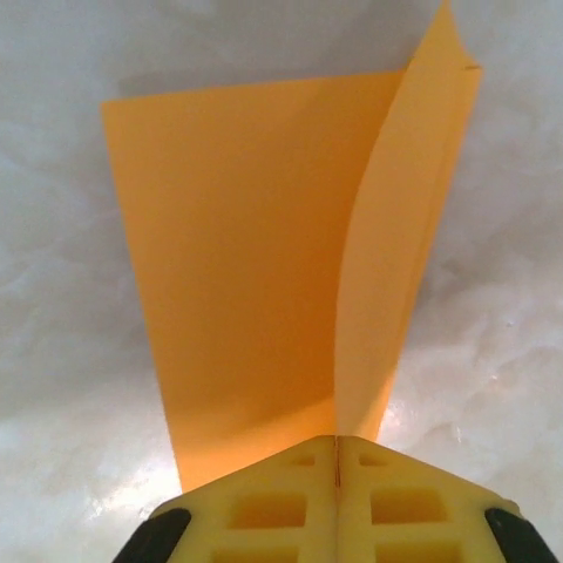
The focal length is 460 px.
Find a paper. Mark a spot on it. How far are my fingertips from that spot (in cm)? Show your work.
Where the fingertips would meet: pixel (335, 460), depth ≈ 9.3 cm
Paper: pixel (280, 202), depth ≈ 10.6 cm
Ahead = object depth - fingertip depth = 10.6 - 9.3 = 1.3 cm
Right of the fingertips ≈ -1.2 cm
Down from the fingertips ≈ -5.5 cm
Distance = sqrt(ahead^2 + right^2 + down^2) = sqrt(1.3^2 + (-1.2)^2 + (-5.5)^2) = 5.8 cm
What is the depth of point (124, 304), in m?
0.107
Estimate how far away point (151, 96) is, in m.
0.098
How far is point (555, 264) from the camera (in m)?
0.119
